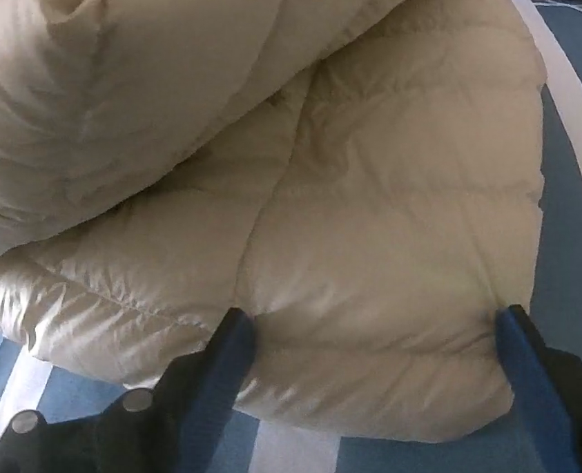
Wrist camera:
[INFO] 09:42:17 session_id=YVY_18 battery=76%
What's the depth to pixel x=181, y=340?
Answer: approximately 0.117 meters
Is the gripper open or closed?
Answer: The gripper is open.
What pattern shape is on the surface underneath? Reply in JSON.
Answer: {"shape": "stripes"}
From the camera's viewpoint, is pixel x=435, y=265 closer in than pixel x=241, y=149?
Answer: yes
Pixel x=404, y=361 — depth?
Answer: approximately 0.103 meters
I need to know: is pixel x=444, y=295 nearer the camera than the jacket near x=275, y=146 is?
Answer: yes
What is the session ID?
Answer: YVY_18
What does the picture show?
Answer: A beige, quilted, padded fabric item lies on a blue and white striped surface, with dark gripper fingers at the bottom of the view.
